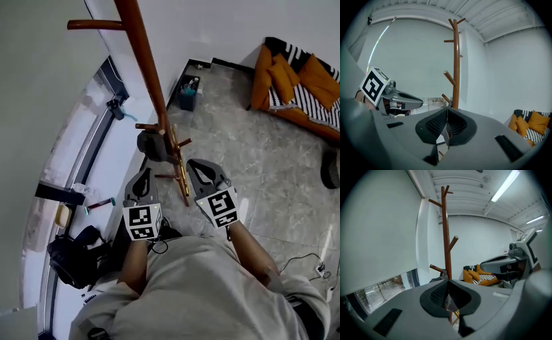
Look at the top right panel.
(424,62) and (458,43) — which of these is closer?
(458,43)

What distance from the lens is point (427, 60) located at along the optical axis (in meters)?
0.741

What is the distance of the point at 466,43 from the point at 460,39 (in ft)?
1.119

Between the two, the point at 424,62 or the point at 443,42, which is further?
the point at 443,42

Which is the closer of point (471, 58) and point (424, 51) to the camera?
point (424, 51)

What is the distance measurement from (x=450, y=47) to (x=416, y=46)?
2.205 ft

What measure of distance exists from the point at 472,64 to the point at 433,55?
0.748 m

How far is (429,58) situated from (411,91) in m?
0.582

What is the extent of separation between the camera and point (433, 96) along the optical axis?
0.784 metres

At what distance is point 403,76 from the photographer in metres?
0.590

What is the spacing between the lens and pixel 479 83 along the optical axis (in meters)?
0.996

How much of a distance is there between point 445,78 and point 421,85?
0.412 metres

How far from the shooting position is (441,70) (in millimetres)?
847

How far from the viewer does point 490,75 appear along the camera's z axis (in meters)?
1.283

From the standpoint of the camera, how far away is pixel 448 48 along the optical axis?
2.998 ft

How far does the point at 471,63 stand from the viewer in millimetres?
865

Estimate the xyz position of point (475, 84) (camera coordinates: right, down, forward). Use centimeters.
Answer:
(57.7, 0.6, 92.1)

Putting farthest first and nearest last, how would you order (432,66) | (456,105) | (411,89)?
1. (432,66)
2. (411,89)
3. (456,105)

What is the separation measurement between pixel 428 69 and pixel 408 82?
1.173ft

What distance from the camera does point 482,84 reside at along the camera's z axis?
3.568 feet

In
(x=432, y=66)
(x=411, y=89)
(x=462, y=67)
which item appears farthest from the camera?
(x=462, y=67)

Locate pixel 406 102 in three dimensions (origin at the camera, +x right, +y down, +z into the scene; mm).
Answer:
(-119, 54, 121)

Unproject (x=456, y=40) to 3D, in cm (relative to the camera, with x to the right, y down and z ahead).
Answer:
(6.2, -27.0, 25.3)
